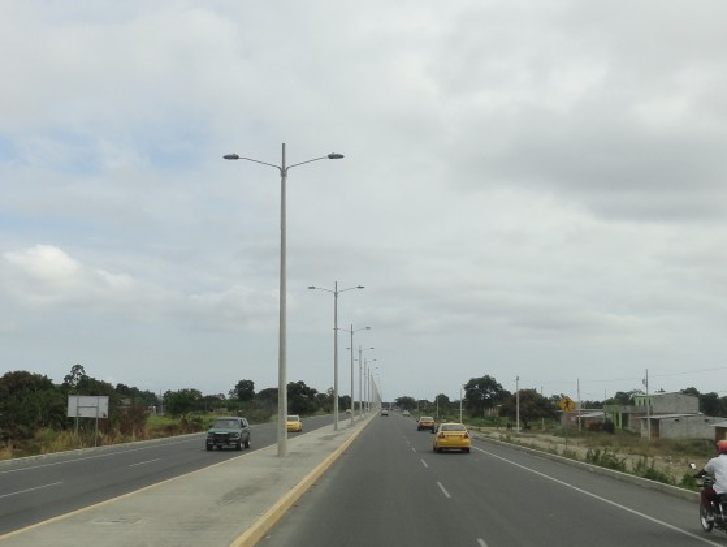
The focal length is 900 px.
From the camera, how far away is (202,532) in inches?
502

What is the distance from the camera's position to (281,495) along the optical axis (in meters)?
18.3

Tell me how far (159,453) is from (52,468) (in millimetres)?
8675

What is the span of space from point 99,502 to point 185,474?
248 inches

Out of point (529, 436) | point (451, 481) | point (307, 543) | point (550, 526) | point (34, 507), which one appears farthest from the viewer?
point (529, 436)

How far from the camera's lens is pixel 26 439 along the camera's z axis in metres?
46.5

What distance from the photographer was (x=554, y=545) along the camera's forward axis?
42.5 feet

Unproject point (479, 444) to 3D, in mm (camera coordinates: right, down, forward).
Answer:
(6860, 10219, 53254)

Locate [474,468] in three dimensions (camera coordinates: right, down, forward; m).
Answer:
(3.80, 6.73, 30.80)

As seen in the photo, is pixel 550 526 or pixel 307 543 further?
pixel 550 526

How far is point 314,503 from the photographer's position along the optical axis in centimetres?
1846

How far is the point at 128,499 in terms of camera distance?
17200 millimetres

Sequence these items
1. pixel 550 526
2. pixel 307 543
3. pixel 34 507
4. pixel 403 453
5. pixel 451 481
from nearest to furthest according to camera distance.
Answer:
1. pixel 307 543
2. pixel 550 526
3. pixel 34 507
4. pixel 451 481
5. pixel 403 453

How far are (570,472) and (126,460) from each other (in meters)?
17.2

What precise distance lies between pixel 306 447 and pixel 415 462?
795cm

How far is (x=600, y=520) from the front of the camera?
16163 millimetres

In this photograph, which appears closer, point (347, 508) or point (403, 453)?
point (347, 508)

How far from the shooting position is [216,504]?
53.8 feet

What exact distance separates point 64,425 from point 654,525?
1986 inches

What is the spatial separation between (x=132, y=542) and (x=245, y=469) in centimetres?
1414

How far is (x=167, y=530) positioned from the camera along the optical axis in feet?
42.0

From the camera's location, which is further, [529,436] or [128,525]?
[529,436]

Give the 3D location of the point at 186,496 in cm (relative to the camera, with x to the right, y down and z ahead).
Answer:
(-356, 450, 1775)
